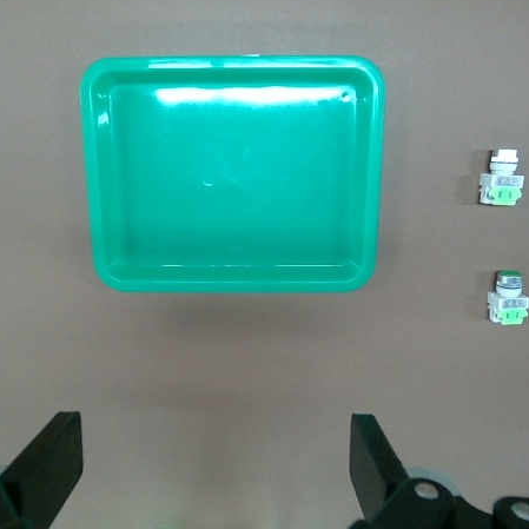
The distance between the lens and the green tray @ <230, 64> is 48.9 centimetres.
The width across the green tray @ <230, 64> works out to 33.3 centimetres.
